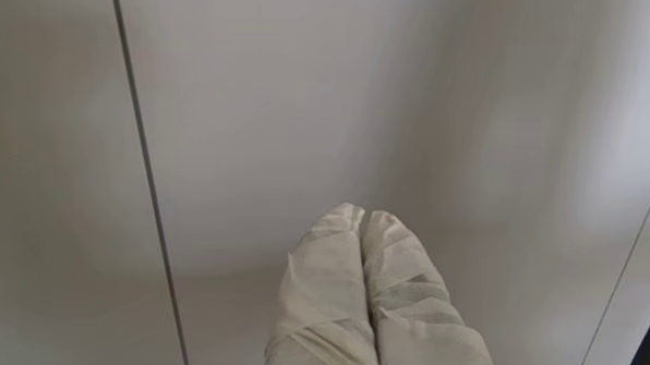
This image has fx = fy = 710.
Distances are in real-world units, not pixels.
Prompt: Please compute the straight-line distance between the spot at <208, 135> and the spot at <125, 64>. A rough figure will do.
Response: distance from the spot at <208, 135> to the spot at <125, 64> is roughly 8 centimeters

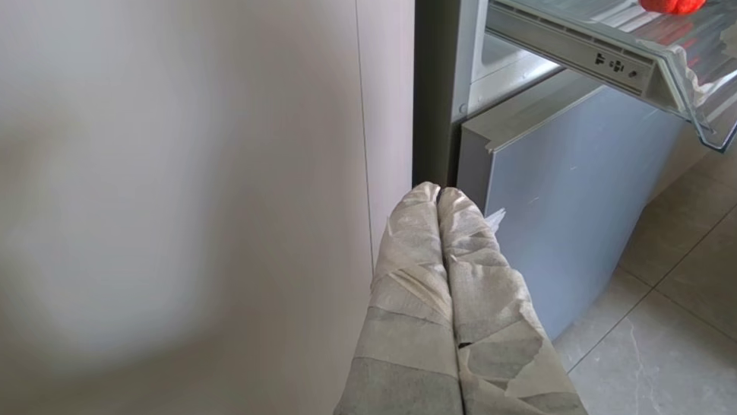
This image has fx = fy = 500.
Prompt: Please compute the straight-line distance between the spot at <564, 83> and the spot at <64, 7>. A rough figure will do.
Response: distance from the spot at <564, 83> to the spot at <64, 7> is roughly 53 centimeters

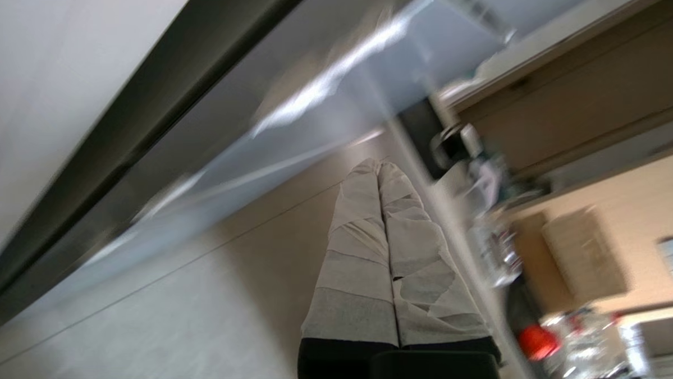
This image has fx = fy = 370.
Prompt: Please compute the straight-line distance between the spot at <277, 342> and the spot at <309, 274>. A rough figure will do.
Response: distance from the spot at <277, 342> to the spot at <309, 274> is roughly 36 centimeters

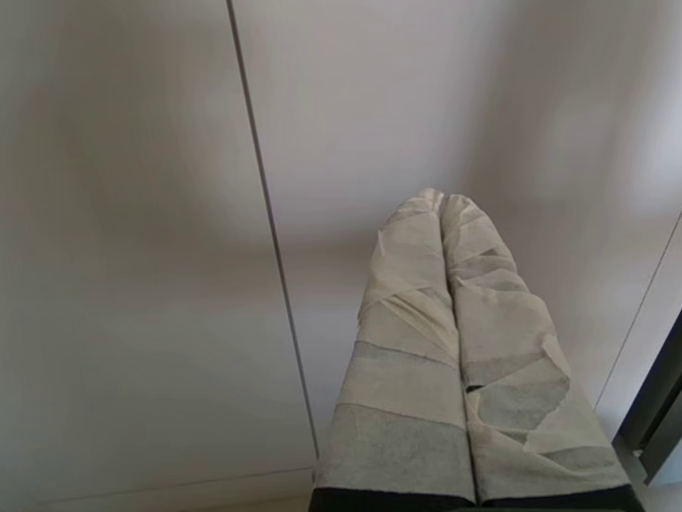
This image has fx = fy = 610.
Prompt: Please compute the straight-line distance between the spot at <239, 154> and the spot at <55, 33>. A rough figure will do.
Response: distance from the spot at <239, 154> to the spot at <55, 33> is roughly 17 centimeters

